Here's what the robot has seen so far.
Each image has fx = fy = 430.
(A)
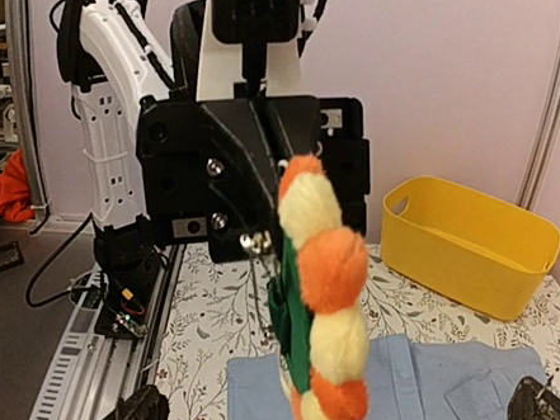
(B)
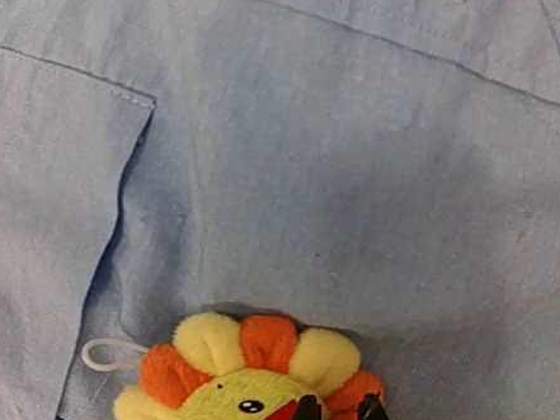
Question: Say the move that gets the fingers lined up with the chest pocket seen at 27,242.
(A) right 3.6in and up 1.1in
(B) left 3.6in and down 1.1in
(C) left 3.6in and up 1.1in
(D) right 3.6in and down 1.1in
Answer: (C)

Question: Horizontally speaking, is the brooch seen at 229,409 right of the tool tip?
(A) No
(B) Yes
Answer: (A)

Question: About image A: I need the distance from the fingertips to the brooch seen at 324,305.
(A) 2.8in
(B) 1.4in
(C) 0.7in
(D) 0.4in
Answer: (B)

